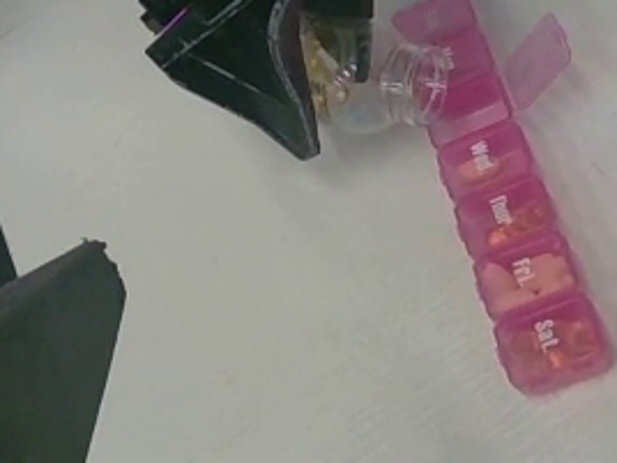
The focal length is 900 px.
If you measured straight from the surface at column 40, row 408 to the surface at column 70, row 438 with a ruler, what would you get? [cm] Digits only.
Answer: 1.3
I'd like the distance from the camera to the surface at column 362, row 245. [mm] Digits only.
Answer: 414
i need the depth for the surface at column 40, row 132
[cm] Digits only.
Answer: 54.4
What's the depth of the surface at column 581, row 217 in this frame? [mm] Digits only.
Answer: 373
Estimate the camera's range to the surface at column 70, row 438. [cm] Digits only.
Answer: 13.1
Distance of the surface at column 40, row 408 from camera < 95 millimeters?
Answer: No.
